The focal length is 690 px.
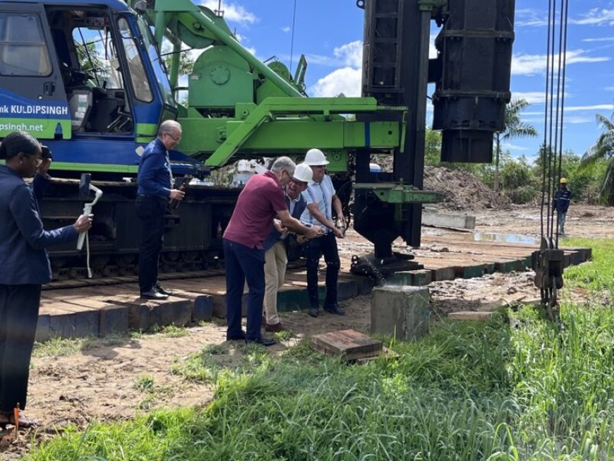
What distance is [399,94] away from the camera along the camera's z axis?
8711mm

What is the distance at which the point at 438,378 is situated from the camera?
4848 mm

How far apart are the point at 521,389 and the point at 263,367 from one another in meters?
1.78

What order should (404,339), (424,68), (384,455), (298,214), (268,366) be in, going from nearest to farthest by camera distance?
(384,455) < (268,366) < (404,339) < (298,214) < (424,68)

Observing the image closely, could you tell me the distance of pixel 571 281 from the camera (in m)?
9.71

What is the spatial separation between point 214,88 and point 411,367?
18.0 feet

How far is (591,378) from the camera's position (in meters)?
4.96

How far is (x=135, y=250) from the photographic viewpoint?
835 cm

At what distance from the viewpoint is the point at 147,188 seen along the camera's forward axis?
21.9 feet

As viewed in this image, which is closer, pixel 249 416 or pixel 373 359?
pixel 249 416

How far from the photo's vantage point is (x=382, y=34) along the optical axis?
8680 mm

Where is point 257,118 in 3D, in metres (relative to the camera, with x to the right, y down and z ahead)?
(-0.61, -1.38, 8.50)

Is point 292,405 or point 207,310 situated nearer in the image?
point 292,405

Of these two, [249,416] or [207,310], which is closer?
[249,416]

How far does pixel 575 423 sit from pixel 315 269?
12.1 ft

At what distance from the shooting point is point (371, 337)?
5.87 meters

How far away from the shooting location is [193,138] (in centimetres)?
898

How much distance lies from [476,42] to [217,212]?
4026mm

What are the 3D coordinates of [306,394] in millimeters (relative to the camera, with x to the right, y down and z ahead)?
(-2, 970, 4078)

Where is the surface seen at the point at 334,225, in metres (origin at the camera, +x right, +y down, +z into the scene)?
(0.33, -0.06, 8.16)

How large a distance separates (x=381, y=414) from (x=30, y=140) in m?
2.47

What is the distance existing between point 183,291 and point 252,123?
2.30 metres

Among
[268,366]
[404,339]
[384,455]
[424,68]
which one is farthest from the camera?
[424,68]
